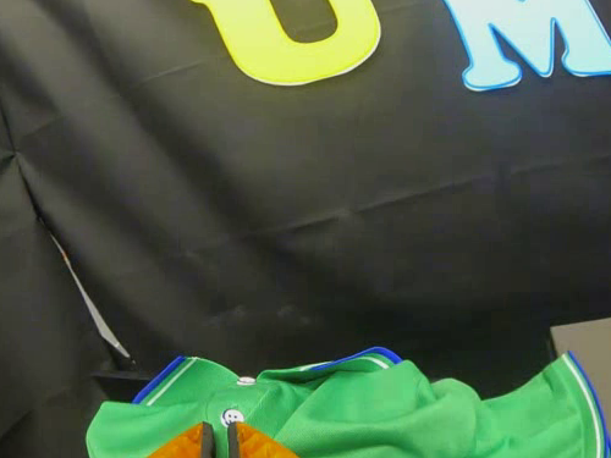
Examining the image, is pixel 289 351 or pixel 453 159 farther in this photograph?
pixel 289 351

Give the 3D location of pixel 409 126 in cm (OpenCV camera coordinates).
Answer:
(19.8, -21.6, 70.2)

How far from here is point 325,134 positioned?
721 mm

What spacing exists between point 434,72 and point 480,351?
68.2 centimetres

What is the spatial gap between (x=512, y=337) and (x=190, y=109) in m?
0.886

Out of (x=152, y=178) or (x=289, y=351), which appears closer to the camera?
(x=152, y=178)

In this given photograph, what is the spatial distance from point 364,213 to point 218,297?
1.186 ft

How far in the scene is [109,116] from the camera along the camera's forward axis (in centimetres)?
68.1

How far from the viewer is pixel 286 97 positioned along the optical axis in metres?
0.703

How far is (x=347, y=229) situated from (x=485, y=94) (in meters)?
0.404

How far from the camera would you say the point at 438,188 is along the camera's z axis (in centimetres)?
73.0

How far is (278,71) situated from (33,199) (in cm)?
56.7

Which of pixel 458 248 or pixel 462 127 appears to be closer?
pixel 462 127

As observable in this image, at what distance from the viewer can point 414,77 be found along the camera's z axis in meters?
0.669

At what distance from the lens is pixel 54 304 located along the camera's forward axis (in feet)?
2.239

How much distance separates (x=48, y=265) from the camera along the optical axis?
2.250 ft

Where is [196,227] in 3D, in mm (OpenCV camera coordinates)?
(-214, -4, 770)

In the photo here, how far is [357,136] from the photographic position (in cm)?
71.9

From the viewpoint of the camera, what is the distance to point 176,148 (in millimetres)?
724

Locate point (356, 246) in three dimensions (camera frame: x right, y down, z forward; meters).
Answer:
(0.100, 0.037, 0.780)

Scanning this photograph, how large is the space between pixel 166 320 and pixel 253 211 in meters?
0.340
